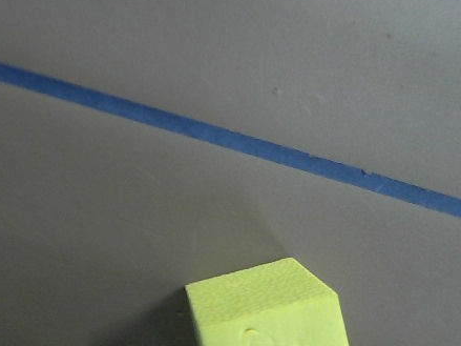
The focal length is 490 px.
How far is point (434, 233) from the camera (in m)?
0.269
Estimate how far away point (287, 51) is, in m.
0.268
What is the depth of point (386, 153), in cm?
26.9
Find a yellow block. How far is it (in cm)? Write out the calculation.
Location: (269, 316)
Edge pixels: (200, 343), (339, 309)
Span in pixels = √((339 − 200)² + (343 − 309)²) = 143 px
Actual span ≈ 6.0 cm
Depth = focal length × actual span / span in pixels = 490 × 6.0 / 143 = 20.6 cm
